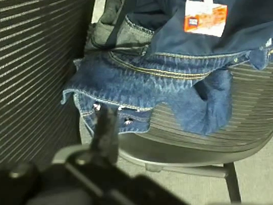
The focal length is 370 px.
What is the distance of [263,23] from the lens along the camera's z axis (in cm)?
44.3

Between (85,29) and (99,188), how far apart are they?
52.7 centimetres

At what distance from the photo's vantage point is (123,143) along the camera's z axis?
0.801 m

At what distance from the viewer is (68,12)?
0.457 m

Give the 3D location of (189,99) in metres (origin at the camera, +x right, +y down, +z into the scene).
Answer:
(0.089, -0.006, 0.630)

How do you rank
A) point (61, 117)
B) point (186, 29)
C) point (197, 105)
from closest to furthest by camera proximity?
1. point (186, 29)
2. point (61, 117)
3. point (197, 105)

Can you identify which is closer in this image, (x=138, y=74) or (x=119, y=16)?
(x=138, y=74)

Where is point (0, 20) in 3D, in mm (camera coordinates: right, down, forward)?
(-118, -71, 323)

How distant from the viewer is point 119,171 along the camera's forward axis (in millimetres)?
108

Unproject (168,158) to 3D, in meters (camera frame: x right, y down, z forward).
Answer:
(0.069, 0.119, 0.807)

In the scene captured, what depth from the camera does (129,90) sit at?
44.4 cm

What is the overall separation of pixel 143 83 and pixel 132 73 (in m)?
0.025

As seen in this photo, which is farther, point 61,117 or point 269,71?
point 269,71

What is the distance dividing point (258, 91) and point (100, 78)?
47.2cm

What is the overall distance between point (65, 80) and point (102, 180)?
1.523 feet

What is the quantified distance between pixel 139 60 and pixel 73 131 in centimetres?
23.0

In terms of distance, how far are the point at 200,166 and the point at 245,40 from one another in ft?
1.544

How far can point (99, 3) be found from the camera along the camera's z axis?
683 mm

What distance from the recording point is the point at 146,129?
784 mm

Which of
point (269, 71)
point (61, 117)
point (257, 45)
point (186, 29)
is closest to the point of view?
point (186, 29)

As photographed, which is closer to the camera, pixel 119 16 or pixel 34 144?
pixel 34 144

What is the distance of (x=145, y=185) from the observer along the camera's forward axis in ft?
0.319

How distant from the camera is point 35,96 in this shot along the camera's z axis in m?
0.454
